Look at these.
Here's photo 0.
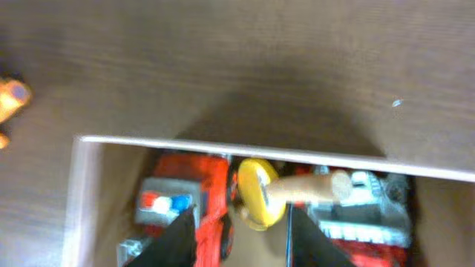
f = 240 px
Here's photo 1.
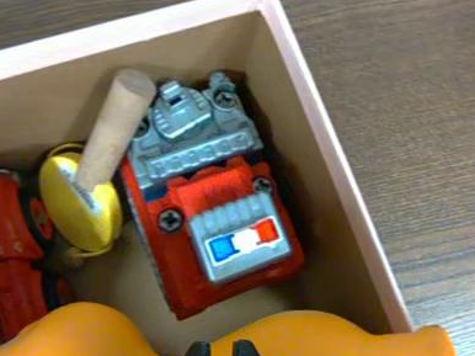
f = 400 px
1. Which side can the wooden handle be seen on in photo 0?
right
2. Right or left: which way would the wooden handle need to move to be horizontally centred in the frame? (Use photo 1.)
right
